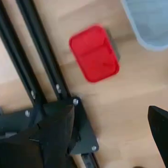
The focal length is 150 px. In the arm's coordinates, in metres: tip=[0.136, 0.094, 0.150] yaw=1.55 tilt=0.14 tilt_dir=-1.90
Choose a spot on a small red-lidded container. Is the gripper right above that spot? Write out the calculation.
Small red-lidded container: pixel (94, 53)
Where the gripper would land: (114, 67)
Gap right in the image ≈ -0.025 m
Gap up in the image ≈ 0.032 m
Image right, in the arm's axes = (cos(yaw), sin(yaw)) = (cos(1.55), sin(1.55)) = (0.021, 1.000)
Image up, in the arm's axes = (-sin(yaw), cos(yaw)) = (-1.000, 0.021)
Move = gap right · image right + gap up · image up = -0.025 · (0.021, 1.000) + 0.032 · (-1.000, 0.021) = (-0.033, -0.024) m
Goal = tip + move = (0.136, 0.094) + (-0.033, -0.024) = (0.103, 0.070) m
Length of the move = √((-0.033)² + (-0.024)²) = 0.041 m
Lined up (within 0.02 m)? 0.041 ≥ 0.02, so no
